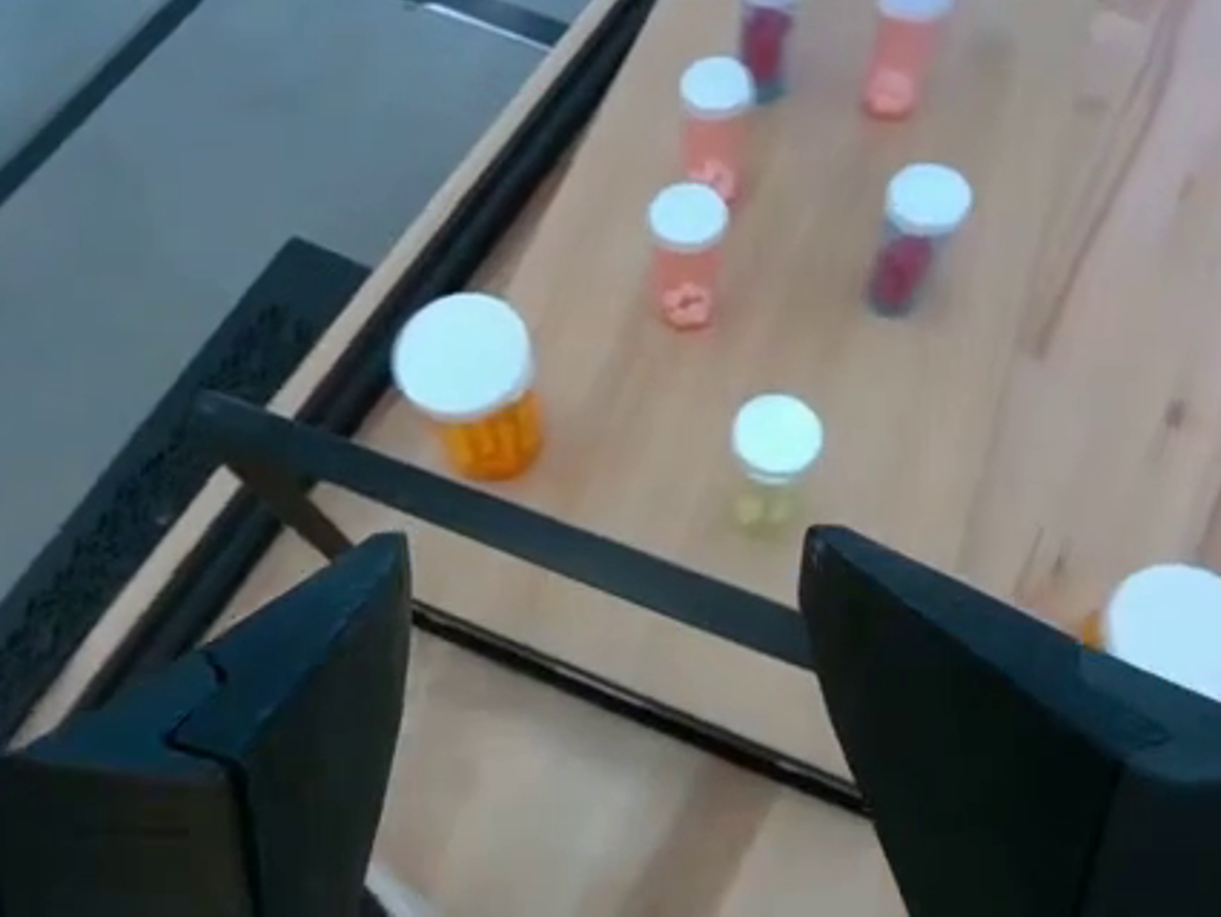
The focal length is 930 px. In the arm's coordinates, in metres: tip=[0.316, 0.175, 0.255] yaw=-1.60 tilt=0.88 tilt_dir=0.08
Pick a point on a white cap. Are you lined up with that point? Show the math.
White cap: at (1188, 631)
Going straight down, the gripper lands at: (643, 825)
Offset right in the image ~ 0.167 m
Offset up in the image ~ 0.044 m
Image right, in the arm's axes = (cos(yaw), sin(yaw)) = (cos(-1.60), sin(-1.60)) = (-0.029, -1.000)
Image up, in the arm's axes = (-sin(yaw), cos(yaw)) = (1.000, -0.029)
Move = offset right * image right + offset up * image up = 0.167 * (-0.029, -1.000) + 0.044 * (1.000, -0.029) = (0.039, -0.168) m
Goal = tip + move = (0.316, 0.175) + (0.039, -0.168) = (0.355, 0.007) m
Distance to move = sqrt(0.039**2 + (-0.168)**2) = 0.172 m
Lined up (within 0.02 m)? 0.172 >= 0.02, so no
